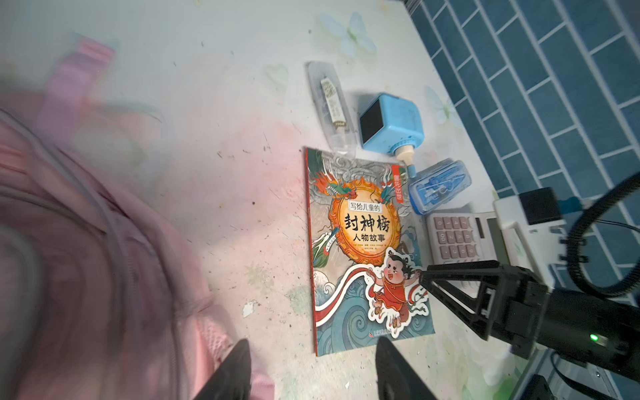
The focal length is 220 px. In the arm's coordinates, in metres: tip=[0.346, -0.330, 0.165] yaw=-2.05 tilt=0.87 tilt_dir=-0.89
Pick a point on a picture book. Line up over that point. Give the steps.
Picture book: pixel (370, 296)
Where the gripper would land: (244, 317)
Gap right in the image ≈ 0.155 m
Gap up in the image ≈ 0.015 m
Image right, in the arm's axes = (cos(yaw), sin(yaw)) = (cos(-2.05), sin(-2.05)) = (-0.461, -0.887)
Image up, in the arm's axes = (-sin(yaw), cos(yaw)) = (0.887, -0.461)
Move = gap right × image right + gap up × image up = 0.155 × (-0.461, -0.887) + 0.015 × (0.887, -0.461) = (-0.058, -0.144) m
Goal = tip + move = (0.346, -0.330) + (-0.058, -0.144) = (0.288, -0.474) m
Length of the move = √((-0.058)² + (-0.144)²) = 0.155 m
Already lined up (within 0.02 m)? 0.155 ≥ 0.02, so no
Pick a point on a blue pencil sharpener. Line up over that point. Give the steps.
Blue pencil sharpener: pixel (392, 132)
Where the gripper would land: (244, 317)
Gap right in the image ≈ 0.169 m
Gap up in the image ≈ 0.214 m
Image right, in the arm's axes = (cos(yaw), sin(yaw)) = (cos(-2.05), sin(-2.05)) = (-0.461, -0.887)
Image up, in the arm's axes = (-sin(yaw), cos(yaw)) = (0.887, -0.461)
Move = gap right × image right + gap up × image up = 0.169 × (-0.461, -0.887) + 0.214 × (0.887, -0.461) = (0.112, -0.249) m
Goal = tip + move = (0.346, -0.330) + (0.112, -0.249) = (0.458, -0.579) m
Length of the move = √(0.112² + (-0.249)²) = 0.273 m
Already lined up (within 0.02 m)? 0.273 ≥ 0.02, so no
